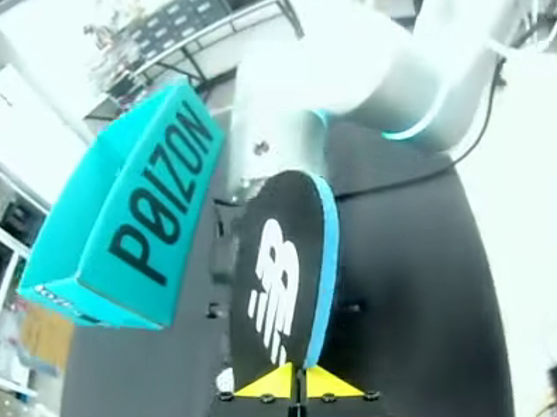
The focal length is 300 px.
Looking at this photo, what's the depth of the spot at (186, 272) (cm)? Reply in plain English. The spot at (186, 272) has a depth from the camera of 41.5 centimetres.
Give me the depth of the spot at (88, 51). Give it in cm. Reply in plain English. The distance between the lens and the spot at (88, 51) is 247.4 centimetres.
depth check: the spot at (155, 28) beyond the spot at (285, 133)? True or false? True.
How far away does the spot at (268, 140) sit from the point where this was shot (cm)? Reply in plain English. The camera is separated from the spot at (268, 140) by 25.3 centimetres.
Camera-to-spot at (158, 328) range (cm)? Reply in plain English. Along the camera's viewing axis, the spot at (158, 328) is 37.2 centimetres out.
